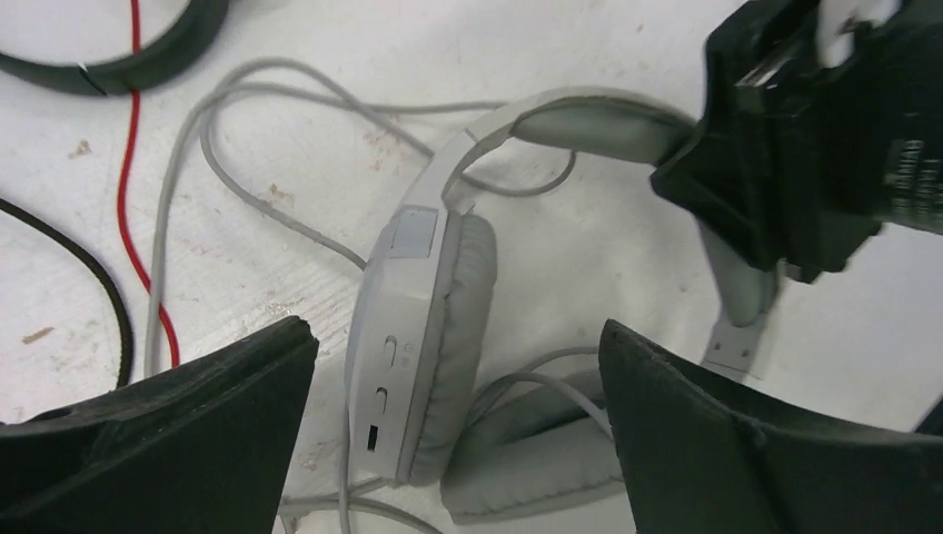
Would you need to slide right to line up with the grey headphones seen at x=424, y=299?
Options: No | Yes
No
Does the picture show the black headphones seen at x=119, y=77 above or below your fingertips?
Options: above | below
above
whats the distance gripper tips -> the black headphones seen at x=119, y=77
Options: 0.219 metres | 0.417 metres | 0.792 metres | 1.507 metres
0.219 metres
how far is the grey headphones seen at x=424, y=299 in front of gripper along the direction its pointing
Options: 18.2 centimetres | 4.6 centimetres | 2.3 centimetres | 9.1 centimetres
2.3 centimetres
